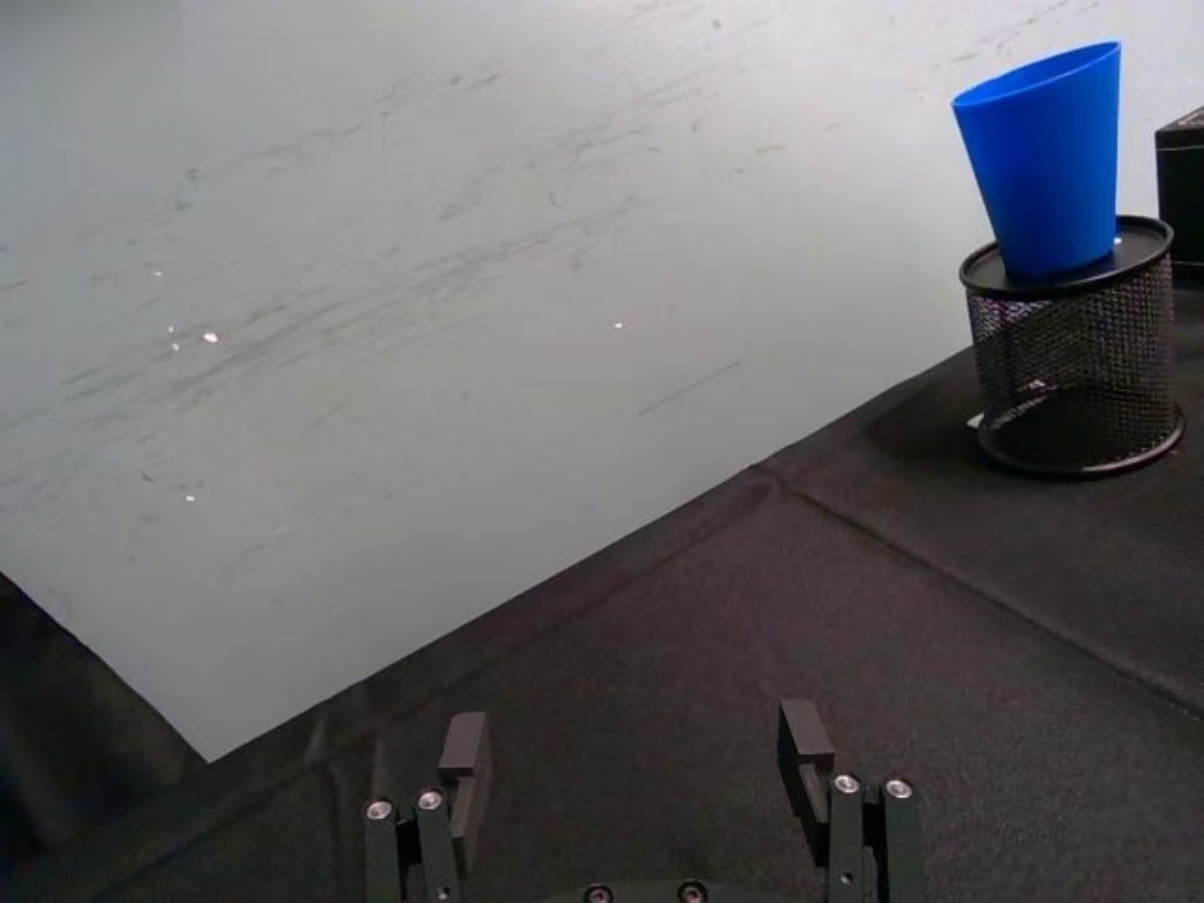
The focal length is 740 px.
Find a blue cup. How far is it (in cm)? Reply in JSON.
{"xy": [1039, 123], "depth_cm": 29.4}
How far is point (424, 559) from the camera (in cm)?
71.8
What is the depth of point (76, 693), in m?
0.592
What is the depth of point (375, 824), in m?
0.143
